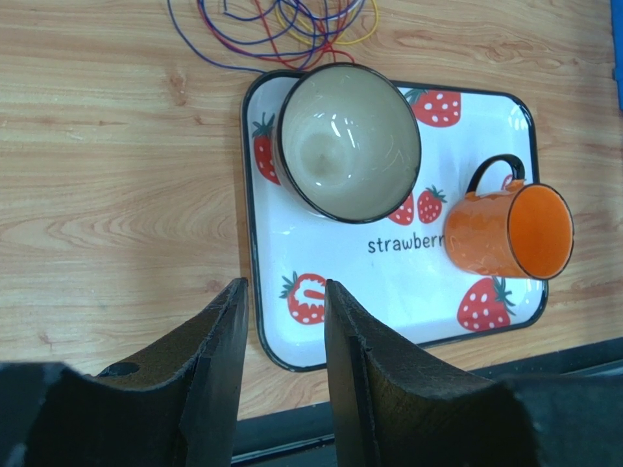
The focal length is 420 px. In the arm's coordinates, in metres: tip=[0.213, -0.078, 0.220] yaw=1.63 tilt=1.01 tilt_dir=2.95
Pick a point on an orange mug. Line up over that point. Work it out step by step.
Orange mug: at (508, 226)
Going straight down, the gripper lands at: (190, 280)
Error right in the picture ≈ 0.260 m
Error up in the picture ≈ 0.051 m
Picture right, in the arm's axes = (cos(yaw), sin(yaw)) = (cos(1.63), sin(1.63)) = (-0.059, 0.998)
Picture up, in the arm's axes = (-sin(yaw), cos(yaw)) = (-0.998, -0.059)
Move = error right * picture right + error up * picture up = 0.260 * (-0.059, 0.998) + 0.051 * (-0.998, -0.059) = (-0.066, 0.256) m
Goal = tip + move = (0.213, -0.078) + (-0.066, 0.256) = (0.147, 0.178) m
Length of the move = sqrt((-0.066)^2 + 0.256^2) = 0.264 m
Lined up already (within 0.02 m)? 0.264 >= 0.02, so no
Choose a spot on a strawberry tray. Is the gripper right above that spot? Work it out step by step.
Strawberry tray: at (442, 303)
Going straight down, the gripper lands at: (190, 280)
Error right in the picture ≈ 0.262 m
Error up in the picture ≈ -0.023 m
Picture right, in the arm's axes = (cos(yaw), sin(yaw)) = (cos(1.63), sin(1.63)) = (-0.059, 0.998)
Picture up, in the arm's axes = (-sin(yaw), cos(yaw)) = (-0.998, -0.059)
Move = error right * picture right + error up * picture up = 0.262 * (-0.059, 0.998) + (-0.023) * (-0.998, -0.059) = (0.007, 0.263) m
Goal = tip + move = (0.213, -0.078) + (0.007, 0.263) = (0.220, 0.185) m
Length of the move = sqrt(0.007^2 + 0.263^2) = 0.263 m
Lined up (within 0.02 m)? 0.263 >= 0.02, so no
